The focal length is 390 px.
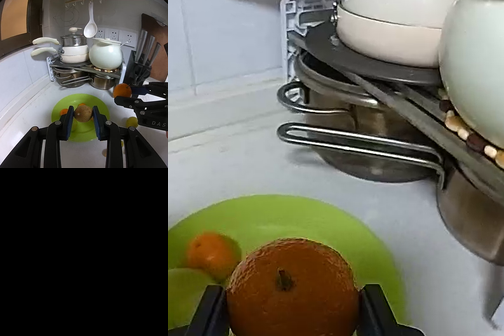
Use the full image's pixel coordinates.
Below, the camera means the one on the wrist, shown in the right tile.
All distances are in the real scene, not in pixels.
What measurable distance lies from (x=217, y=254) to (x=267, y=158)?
0.19 meters

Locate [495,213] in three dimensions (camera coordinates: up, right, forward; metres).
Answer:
(-0.038, 0.139, 0.319)

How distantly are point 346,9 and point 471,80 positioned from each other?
0.19 meters

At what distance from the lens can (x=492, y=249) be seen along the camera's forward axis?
340 mm

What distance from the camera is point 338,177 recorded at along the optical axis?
0.44 meters

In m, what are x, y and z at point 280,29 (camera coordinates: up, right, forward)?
(0.186, -0.072, 0.499)

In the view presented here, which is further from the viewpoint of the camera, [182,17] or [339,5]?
[182,17]

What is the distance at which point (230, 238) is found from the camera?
31.7cm

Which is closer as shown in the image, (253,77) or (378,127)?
(378,127)

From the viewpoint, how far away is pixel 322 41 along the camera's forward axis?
424 mm

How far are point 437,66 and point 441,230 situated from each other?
16.1 cm

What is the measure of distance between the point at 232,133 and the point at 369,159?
0.20 metres

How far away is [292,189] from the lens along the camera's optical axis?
0.42m

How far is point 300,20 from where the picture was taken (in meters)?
0.47

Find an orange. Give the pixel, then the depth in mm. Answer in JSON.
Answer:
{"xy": [292, 304], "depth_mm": 96}

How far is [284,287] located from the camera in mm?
98

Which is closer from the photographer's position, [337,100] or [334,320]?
[334,320]

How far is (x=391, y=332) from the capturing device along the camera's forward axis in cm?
9.0
